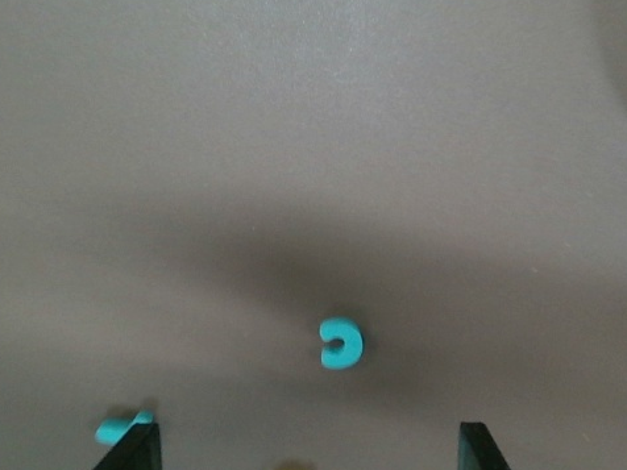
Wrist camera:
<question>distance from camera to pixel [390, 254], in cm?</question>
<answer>Roughly 25.5cm</answer>
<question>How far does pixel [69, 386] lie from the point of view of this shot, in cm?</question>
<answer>Roughly 26.8cm</answer>
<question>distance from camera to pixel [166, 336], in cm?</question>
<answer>Roughly 26.3cm</answer>
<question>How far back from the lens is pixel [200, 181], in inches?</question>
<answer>Roughly 9.7in</answer>
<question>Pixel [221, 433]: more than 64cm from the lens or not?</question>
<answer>No</answer>
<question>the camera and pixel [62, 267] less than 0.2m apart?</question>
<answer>No</answer>
